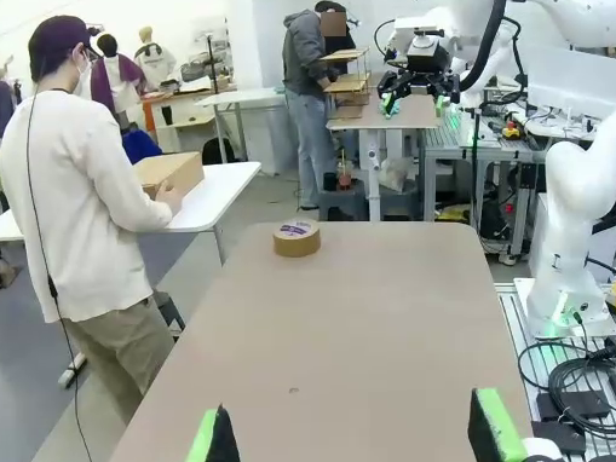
- Quick one: is the tape roll near <298, 237> under 0.05 m wide?
- No.
- Which of these is closer to the viewer: the box near <182, 169> or the tape roll near <298, 237>?
- The tape roll.
